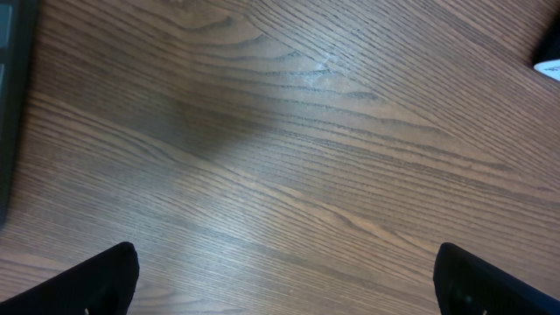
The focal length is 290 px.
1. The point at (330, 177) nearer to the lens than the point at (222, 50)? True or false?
False
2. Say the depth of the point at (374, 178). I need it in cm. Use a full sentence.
In this image, the depth of the point at (374, 178) is roughly 29.7 cm.
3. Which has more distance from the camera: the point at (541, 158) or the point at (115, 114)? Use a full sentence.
Between the point at (115, 114) and the point at (541, 158), the greater distance from the camera belongs to the point at (541, 158).
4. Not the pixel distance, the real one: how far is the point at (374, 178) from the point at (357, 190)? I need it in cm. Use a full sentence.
Between the point at (374, 178) and the point at (357, 190), the distance is 2.2 cm.
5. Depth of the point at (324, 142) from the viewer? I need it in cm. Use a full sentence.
The scene depth at the point at (324, 142) is 27.6 cm.
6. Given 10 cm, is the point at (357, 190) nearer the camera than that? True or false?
False
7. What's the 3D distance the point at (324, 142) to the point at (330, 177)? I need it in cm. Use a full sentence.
The distance of the point at (324, 142) from the point at (330, 177) is about 3.8 cm.
